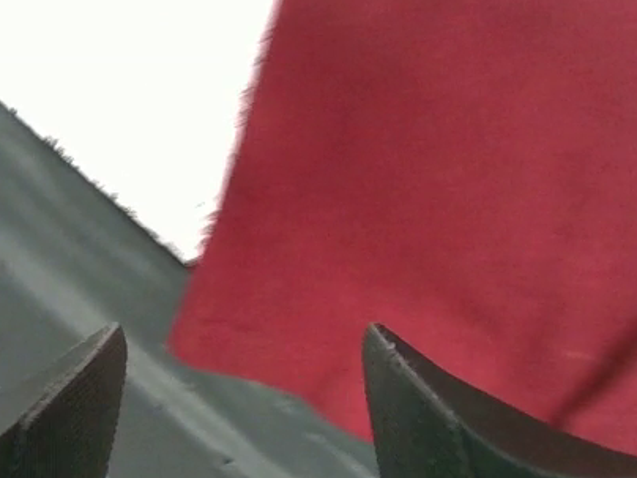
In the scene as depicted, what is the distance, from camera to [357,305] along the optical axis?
222mm

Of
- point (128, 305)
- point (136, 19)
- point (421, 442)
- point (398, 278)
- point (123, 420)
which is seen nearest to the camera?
point (421, 442)

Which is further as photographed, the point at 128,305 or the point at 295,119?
the point at 128,305

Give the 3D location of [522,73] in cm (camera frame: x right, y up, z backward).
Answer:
(5.7, 4.7, -18.4)

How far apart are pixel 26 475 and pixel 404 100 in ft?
0.484

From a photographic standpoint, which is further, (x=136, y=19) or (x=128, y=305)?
(x=128, y=305)

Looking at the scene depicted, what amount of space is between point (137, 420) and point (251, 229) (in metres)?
0.111

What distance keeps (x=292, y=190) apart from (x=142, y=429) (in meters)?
0.135

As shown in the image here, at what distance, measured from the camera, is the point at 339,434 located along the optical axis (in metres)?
0.247

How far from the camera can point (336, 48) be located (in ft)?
0.611

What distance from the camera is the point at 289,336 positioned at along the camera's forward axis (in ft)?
0.761

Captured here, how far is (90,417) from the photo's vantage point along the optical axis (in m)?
0.114

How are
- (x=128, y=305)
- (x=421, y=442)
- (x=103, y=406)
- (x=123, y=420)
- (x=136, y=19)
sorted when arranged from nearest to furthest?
(x=421, y=442) → (x=103, y=406) → (x=136, y=19) → (x=128, y=305) → (x=123, y=420)

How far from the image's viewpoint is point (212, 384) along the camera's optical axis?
248mm

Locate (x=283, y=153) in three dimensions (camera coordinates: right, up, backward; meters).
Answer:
(-0.012, 0.027, -0.202)

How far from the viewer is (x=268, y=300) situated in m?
0.227

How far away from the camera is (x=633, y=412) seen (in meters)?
0.221

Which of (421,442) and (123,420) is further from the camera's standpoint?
(123,420)

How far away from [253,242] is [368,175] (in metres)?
0.047

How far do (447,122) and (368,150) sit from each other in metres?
0.025

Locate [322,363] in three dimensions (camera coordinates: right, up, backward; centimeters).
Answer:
(0.1, -4.7, -23.4)

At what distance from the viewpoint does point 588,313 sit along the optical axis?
21.0cm

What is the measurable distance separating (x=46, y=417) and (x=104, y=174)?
0.468ft
